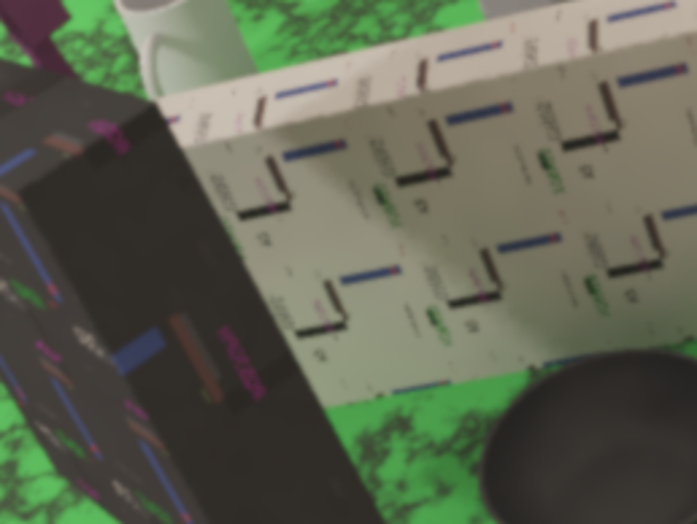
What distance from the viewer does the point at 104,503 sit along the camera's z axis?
96.0 centimetres

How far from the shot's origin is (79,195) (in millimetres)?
721

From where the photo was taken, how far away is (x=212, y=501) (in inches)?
30.04

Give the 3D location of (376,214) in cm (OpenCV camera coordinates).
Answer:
(1.4, -2.4, 107.3)

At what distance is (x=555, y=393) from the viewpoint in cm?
107.5

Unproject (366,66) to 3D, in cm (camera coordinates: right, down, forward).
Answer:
(0.9, -9.9, 105.3)

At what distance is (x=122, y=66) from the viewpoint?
152.5cm

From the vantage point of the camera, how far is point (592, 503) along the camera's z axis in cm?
104.3

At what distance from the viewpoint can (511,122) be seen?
102.6 centimetres

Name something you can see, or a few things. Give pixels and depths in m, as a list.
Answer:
- box (131, 333): 0.738 m

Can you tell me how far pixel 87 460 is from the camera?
0.926 metres
